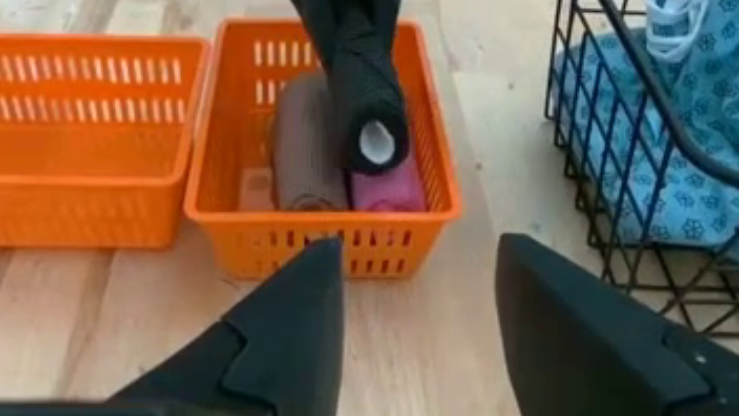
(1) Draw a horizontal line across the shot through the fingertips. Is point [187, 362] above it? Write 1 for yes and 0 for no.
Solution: 0
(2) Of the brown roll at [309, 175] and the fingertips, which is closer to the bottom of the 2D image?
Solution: the fingertips
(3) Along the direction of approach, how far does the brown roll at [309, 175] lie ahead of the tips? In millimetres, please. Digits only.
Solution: 195
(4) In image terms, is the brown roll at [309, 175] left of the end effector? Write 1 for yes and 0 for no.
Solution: 1
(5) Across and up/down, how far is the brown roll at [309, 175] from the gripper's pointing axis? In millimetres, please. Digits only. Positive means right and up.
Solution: -31, -67
